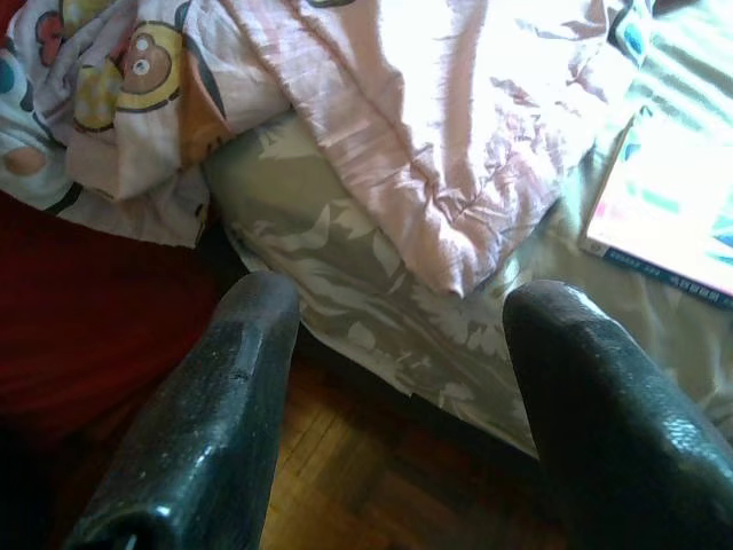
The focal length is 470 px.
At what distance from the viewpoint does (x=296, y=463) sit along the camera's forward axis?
0.68 meters

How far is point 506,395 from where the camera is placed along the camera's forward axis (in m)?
0.43

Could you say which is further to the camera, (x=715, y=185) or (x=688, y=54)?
(x=688, y=54)

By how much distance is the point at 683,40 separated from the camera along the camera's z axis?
1.524 ft

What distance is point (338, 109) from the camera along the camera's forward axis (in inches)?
14.89

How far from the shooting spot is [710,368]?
314mm

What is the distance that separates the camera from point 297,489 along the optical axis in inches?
26.10

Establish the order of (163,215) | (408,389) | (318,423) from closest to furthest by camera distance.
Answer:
(163,215) → (408,389) → (318,423)

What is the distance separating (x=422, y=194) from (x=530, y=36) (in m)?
0.20

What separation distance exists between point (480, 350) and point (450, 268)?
98mm

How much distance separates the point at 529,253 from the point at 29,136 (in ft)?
1.47

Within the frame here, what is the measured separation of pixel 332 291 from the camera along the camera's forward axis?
472mm

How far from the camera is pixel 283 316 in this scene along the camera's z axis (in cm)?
8.6

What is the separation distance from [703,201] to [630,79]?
5.58 inches

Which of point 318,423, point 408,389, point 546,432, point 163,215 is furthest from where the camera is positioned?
point 318,423

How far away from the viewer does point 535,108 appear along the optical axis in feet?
1.24

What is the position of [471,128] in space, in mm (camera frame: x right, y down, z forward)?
(77, -119, 362)

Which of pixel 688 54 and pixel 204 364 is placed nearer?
pixel 204 364

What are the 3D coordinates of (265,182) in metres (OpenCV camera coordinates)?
(-0.097, -0.087, 0.412)

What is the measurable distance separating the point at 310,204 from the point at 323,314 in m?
0.15

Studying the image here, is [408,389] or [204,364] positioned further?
[408,389]

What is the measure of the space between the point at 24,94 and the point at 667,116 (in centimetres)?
57.2

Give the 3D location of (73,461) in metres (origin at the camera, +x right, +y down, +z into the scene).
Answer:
(-0.498, 0.300, 0.756)
